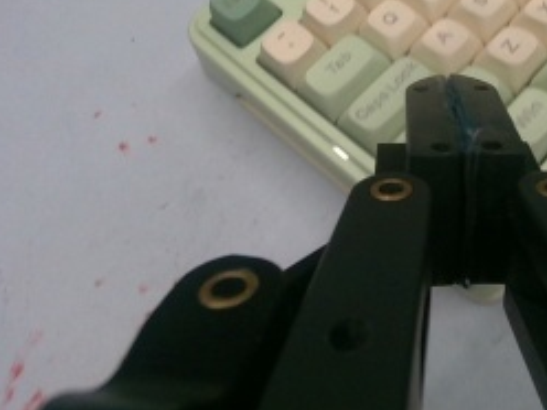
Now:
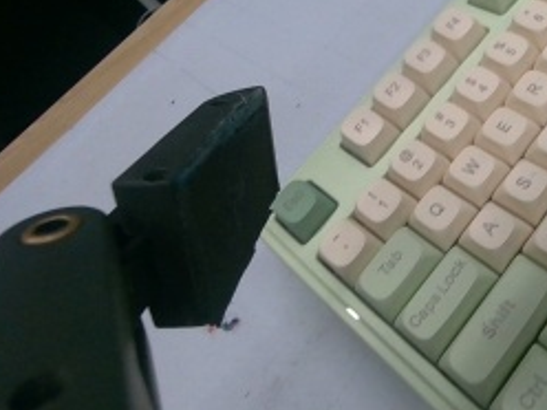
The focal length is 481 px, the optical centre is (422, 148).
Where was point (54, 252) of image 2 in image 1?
on the gripper
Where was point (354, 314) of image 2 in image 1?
[292, 111]
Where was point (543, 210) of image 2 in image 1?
[496, 28]
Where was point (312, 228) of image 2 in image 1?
[252, 32]
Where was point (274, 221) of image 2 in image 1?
[209, 24]
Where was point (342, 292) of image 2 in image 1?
[281, 91]
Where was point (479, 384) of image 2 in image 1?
hidden
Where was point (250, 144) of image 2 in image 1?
out of view
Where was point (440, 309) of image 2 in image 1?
[388, 105]
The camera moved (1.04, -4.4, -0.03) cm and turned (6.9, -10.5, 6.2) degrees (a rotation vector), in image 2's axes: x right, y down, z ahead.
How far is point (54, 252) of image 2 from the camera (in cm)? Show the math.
Same point in image 1: it moves with the camera, so can't triangulate
Estimated depth: about 6.4 cm
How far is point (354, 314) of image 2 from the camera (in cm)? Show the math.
Same point in image 1: (292, 111)
Lens distortion: small
With the camera's turn undone = (292, 111) rotated by (-6.9, 10.5, -6.2) degrees = (383, 178)
Shift in y = 178 - 314 = -136 px
Pixels from centre = 178 - 148 = 30 px
Depth = (focal length * move down - pixels from centre * move ahead) / shift = (481 * (-4.4) - 30 * (-0.03)) / (-136) = (-2116.4 - (-0.9)) / (-136) = -2115.5 / (-136) = 15.6 cm
